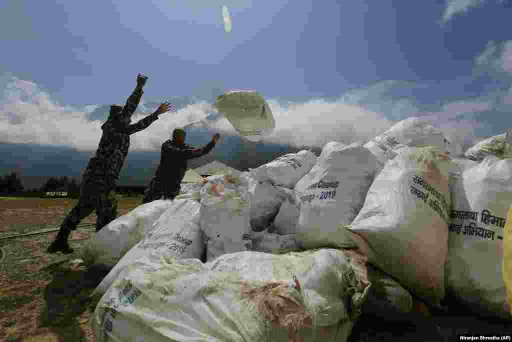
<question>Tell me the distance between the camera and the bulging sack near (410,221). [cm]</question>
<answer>167 cm</answer>
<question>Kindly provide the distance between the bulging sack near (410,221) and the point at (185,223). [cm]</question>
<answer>137 cm</answer>
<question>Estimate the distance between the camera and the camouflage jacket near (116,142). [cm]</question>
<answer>359 cm</answer>
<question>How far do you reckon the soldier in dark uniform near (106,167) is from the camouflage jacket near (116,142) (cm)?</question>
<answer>28 cm</answer>
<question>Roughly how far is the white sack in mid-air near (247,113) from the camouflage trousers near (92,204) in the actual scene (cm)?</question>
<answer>188 cm</answer>
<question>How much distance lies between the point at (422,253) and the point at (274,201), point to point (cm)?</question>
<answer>118 cm</answer>
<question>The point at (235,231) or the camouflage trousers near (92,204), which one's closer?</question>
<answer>the point at (235,231)</answer>
